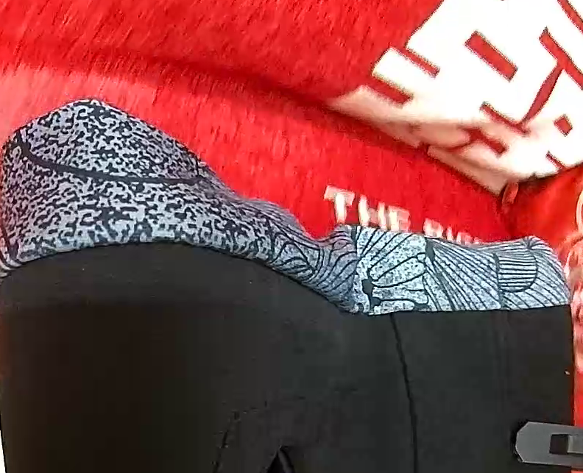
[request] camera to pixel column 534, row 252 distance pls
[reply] Approx. 20 centimeters
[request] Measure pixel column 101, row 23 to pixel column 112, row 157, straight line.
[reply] Approx. 21 centimeters
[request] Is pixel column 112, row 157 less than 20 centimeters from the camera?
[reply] Yes
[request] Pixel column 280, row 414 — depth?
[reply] Approx. 10 centimeters
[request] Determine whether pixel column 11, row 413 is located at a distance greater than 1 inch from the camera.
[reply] Yes
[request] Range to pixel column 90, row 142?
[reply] Approx. 10 centimeters
